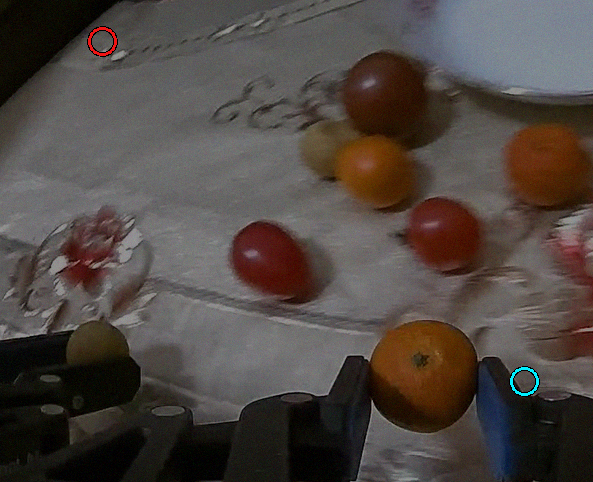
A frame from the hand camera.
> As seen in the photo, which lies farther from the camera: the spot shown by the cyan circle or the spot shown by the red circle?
spot shown by the red circle
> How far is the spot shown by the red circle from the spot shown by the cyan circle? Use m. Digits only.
0.376
